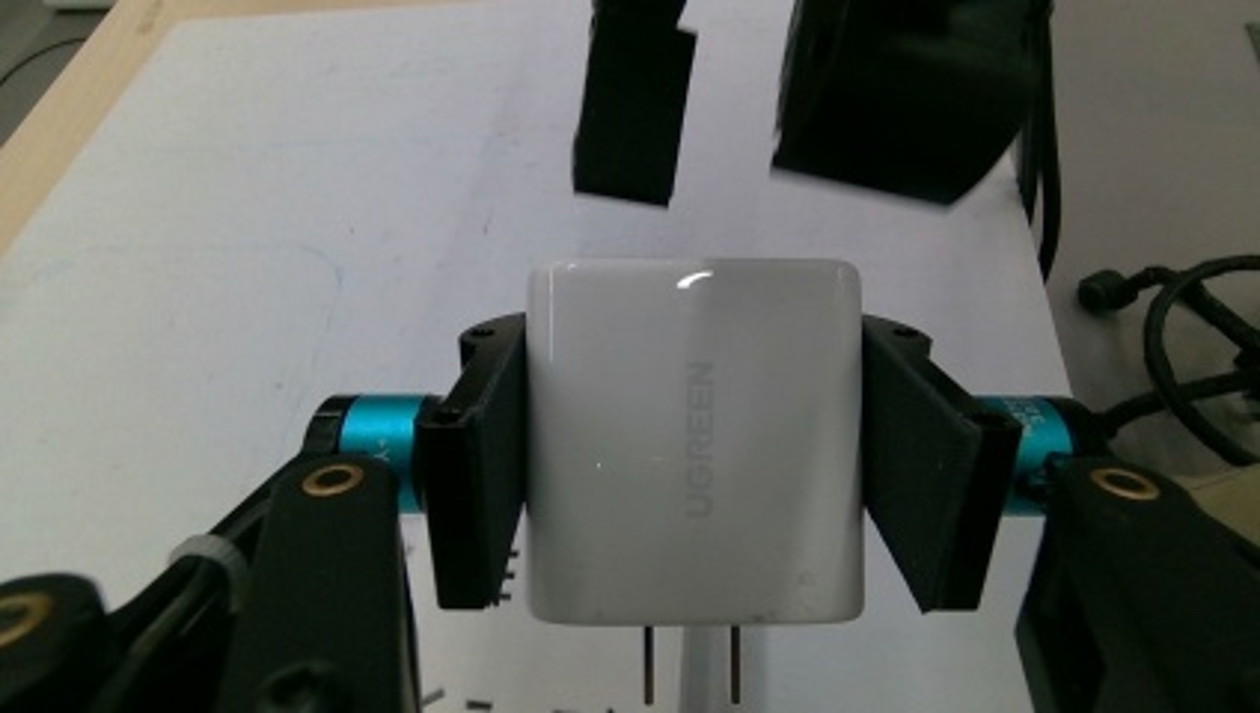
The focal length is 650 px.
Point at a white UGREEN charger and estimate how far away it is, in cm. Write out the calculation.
Pixel: (696, 352)
Edges: (693, 262), (697, 622)
Size in the image = sqrt((697 - 693)^2 + (622 - 262)^2) = 360 px
Actual size ≈ 5.0 cm
Distance from the camera = focal length * actual size / size in the image = 650 * 5.0 / 360 = 9.0 cm
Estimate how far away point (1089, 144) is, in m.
1.296
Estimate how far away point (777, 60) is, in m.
0.339
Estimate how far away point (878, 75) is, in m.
0.074
